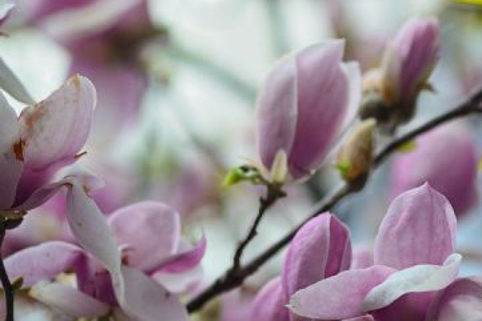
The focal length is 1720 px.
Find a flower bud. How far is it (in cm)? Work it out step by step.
Location: (306, 107)
Endpoints: (271, 171), (337, 41)
Span in the image = √((337 − 271)² + (171 − 41)²) = 146 px
True span ≈ 7.1 cm
Distance from the camera = focal length × true span / span in the image = 1720 × 7.1 / 146 = 83.6 cm
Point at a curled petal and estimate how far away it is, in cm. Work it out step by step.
Location: (338, 295)
Endpoints: (293, 312), (393, 272)
Span in the image = √((393 − 293)² + (312 − 272)²) = 108 px
True span ≈ 4.5 cm
Distance from the camera = focal length × true span / span in the image = 1720 × 4.5 / 108 = 71.7 cm
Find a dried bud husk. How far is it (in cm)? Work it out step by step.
Location: (357, 153)
Endpoints: (350, 183), (366, 120)
Span in the image = √((366 − 350)² + (183 − 120)²) = 65 px
True span ≈ 3.3 cm
Distance from the camera = focal length × true span / span in the image = 1720 × 3.3 / 65 = 87.3 cm
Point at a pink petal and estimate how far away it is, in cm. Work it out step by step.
Location: (319, 105)
Endpoints: (306, 175), (330, 41)
Span in the image = √((330 − 306)² + (175 − 41)²) = 136 px
True span ≈ 6.6 cm
Distance from the camera = focal length × true span / span in the image = 1720 × 6.6 / 136 = 83.5 cm
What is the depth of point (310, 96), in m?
0.839
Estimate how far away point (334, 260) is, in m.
0.756
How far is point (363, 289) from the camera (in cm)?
72.7
